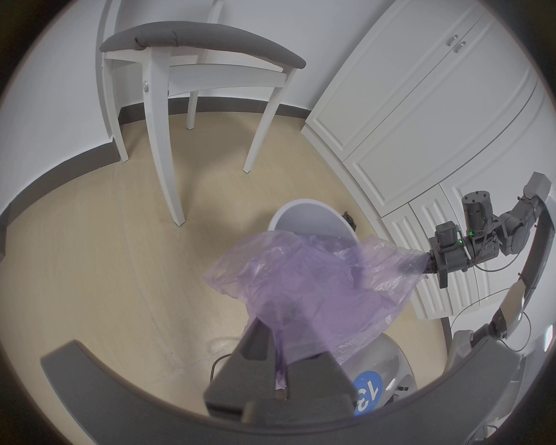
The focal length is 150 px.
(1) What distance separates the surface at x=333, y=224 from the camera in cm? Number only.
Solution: 34.4
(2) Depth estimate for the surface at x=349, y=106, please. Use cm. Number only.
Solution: 65.2
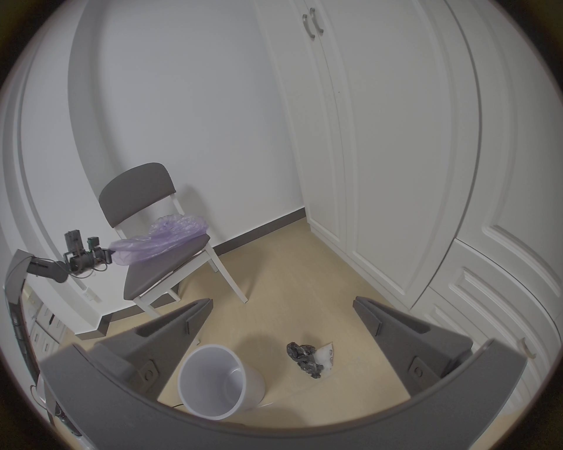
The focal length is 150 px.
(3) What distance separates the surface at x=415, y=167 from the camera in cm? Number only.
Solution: 27.3
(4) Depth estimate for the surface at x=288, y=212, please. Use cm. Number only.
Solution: 122.4
